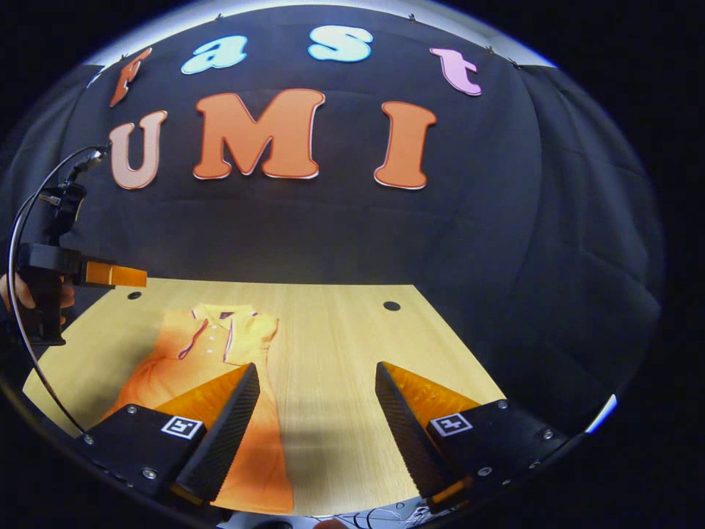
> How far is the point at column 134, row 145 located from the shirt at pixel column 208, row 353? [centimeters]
About 73.3 centimeters, straight-line.
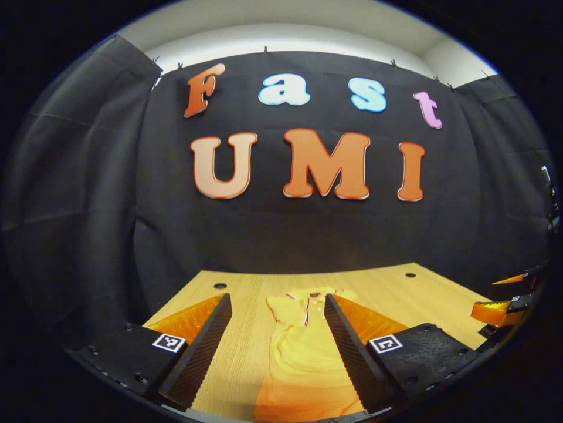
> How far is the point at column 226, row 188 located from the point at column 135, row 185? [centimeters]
About 40.6 centimeters, straight-line.
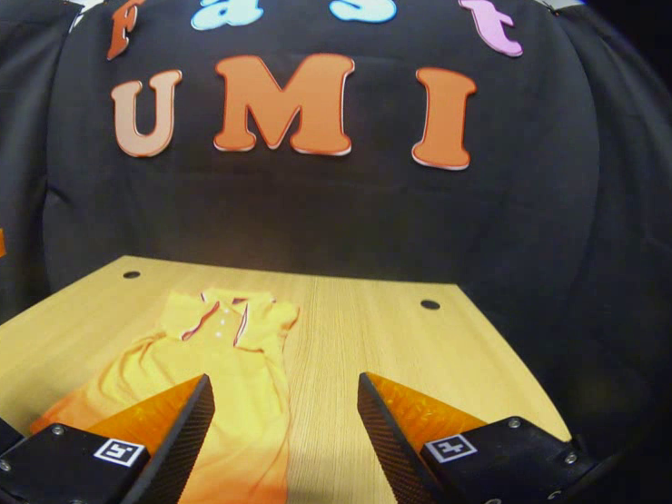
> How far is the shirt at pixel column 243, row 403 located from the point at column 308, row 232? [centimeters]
About 52.6 centimeters, straight-line.
